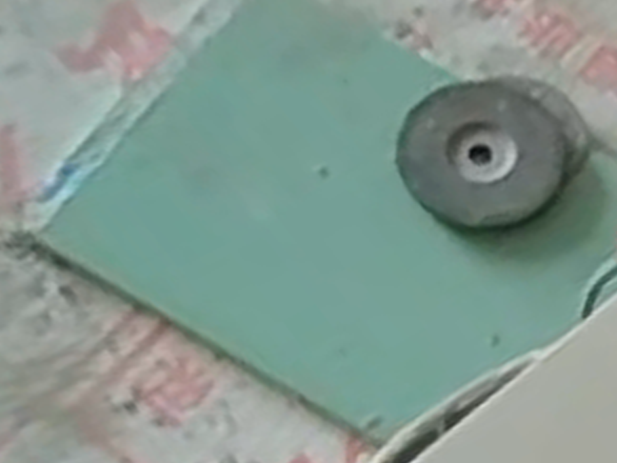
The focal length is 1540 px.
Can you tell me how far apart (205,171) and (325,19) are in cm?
13.2

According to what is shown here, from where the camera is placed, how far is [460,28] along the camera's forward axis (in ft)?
3.251

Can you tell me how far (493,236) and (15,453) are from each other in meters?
0.293

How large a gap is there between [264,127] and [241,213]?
0.191 ft

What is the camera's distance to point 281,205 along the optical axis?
3.028ft

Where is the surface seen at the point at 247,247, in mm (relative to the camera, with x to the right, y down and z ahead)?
(-35, 9, 913)

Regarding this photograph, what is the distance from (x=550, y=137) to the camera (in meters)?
0.920

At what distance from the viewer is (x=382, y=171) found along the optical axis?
3.035ft

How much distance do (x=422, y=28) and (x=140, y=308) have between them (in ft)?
0.859

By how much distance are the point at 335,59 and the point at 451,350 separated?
213 millimetres

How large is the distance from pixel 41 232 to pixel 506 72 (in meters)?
0.302

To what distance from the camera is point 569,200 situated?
2.965 feet

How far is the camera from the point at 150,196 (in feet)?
3.061

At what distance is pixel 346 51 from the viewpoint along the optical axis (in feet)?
3.200

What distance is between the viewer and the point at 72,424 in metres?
0.861

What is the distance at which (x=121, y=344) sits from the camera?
0.881 meters

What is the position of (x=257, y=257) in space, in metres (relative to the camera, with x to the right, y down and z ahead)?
(-0.029, 0.016, 0.913)

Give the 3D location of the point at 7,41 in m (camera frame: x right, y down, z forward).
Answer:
(-0.184, -0.117, 0.995)
